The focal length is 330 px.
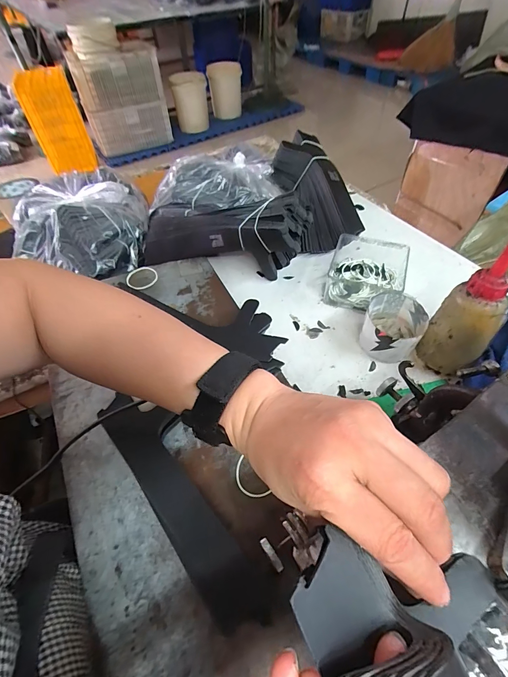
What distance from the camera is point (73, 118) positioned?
2071 mm

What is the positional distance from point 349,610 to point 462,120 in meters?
1.629

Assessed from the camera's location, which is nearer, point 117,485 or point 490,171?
point 117,485

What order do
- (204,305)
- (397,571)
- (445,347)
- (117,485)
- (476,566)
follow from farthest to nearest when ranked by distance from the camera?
1. (204,305)
2. (445,347)
3. (117,485)
4. (476,566)
5. (397,571)

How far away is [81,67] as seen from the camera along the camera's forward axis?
2090mm

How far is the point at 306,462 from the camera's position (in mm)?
145

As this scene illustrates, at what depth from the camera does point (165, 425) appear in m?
0.341

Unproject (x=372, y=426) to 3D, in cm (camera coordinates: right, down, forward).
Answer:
(5.6, 4.1, 15.4)

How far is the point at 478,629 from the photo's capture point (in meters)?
0.152

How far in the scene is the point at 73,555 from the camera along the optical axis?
28.1 cm

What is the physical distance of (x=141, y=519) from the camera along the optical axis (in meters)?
0.303

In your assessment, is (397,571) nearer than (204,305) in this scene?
Yes

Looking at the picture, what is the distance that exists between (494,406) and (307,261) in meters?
0.352

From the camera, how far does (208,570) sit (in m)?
0.266

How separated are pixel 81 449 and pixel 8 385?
24.8cm

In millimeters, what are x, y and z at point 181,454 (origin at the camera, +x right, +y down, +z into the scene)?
(-75, 119, 337)

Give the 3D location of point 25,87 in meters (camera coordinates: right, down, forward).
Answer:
(-1.432, -1.572, 2.050)

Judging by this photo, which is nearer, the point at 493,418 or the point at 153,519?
the point at 493,418

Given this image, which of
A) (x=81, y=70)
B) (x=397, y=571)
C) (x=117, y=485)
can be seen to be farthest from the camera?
(x=81, y=70)

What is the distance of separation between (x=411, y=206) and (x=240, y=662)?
1.713 m

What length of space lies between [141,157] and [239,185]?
2.367 meters

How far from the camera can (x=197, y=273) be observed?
492mm

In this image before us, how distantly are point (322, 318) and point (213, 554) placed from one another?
297 mm
